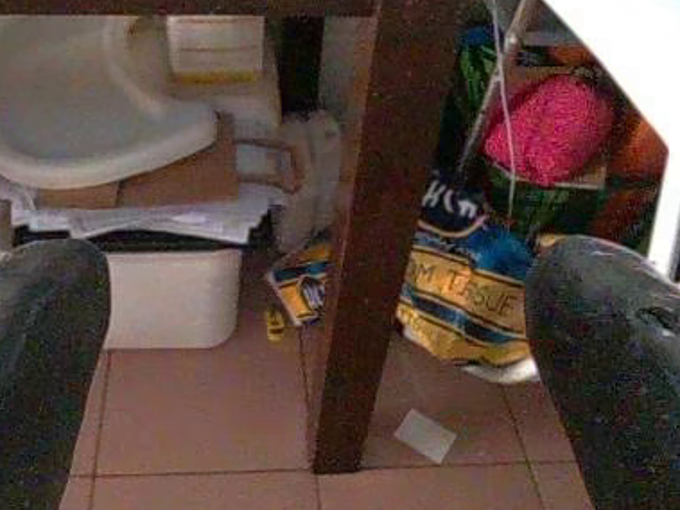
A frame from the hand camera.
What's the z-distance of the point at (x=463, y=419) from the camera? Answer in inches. 39.1 inches
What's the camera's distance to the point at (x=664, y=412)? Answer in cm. 7.4 centimeters
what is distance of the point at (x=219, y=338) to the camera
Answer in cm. 102.3 centimeters
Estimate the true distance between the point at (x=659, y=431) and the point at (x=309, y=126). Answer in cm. 109.7 centimeters
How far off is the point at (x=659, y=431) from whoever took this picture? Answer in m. 0.074 meters
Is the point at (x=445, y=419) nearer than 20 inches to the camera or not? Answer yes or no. no
